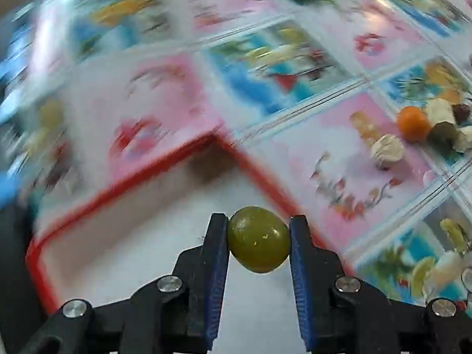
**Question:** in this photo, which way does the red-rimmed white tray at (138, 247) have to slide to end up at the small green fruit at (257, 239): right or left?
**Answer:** right

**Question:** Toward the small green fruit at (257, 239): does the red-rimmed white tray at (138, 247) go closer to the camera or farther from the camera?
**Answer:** closer

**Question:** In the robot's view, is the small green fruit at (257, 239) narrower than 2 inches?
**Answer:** Yes

